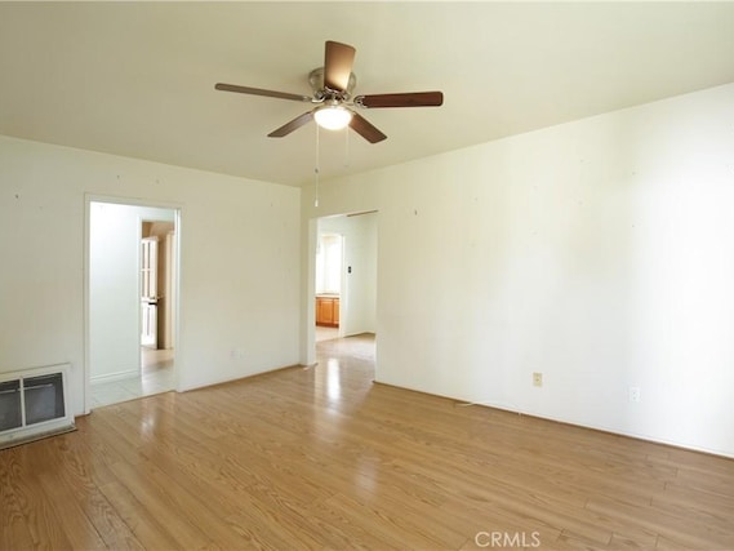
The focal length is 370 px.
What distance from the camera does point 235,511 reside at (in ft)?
6.82

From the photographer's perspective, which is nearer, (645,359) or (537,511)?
(537,511)

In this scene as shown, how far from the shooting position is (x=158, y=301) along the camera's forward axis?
644 cm

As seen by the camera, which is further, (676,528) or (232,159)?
(232,159)

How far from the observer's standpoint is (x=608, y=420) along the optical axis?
9.40 feet

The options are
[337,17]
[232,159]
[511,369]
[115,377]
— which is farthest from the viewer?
[115,377]

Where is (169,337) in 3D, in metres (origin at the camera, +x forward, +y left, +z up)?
(6.60, 3.43, -1.08)

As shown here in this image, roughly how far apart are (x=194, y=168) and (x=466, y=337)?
11.7 ft

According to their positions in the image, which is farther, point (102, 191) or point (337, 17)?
point (102, 191)

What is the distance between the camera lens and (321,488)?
7.45ft

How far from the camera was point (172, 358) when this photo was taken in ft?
19.3

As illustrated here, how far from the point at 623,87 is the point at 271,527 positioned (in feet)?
11.4

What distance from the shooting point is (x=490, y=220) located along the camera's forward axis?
11.5 feet

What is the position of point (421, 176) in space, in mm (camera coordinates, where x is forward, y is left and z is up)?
(4018, -604, 1092)

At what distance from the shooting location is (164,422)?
3370mm

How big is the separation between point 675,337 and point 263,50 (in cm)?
333

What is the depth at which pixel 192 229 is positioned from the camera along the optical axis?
4358 millimetres

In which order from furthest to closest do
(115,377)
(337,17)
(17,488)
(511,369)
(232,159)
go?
(115,377) > (232,159) > (511,369) > (17,488) > (337,17)

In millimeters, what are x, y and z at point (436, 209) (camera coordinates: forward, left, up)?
(3915, -755, 706)

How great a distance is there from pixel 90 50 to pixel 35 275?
2.29m

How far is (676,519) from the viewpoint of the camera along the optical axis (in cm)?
188

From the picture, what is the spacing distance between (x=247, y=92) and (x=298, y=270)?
3.59 metres

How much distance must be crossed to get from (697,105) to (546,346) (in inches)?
82.6
